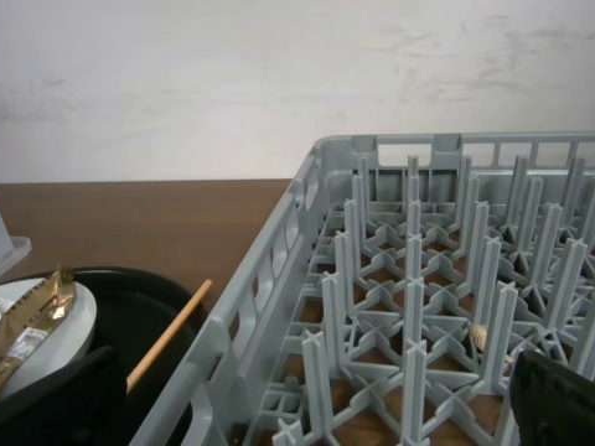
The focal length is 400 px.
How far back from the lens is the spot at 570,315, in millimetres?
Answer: Approximately 306 mm.
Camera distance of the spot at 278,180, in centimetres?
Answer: 64.5 cm, roughly.
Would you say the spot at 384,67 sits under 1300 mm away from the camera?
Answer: yes
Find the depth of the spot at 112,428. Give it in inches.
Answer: The spot at 112,428 sits about 3.6 in away.
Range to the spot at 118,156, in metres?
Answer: Maybe 0.690 m.
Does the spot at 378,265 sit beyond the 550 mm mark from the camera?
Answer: no
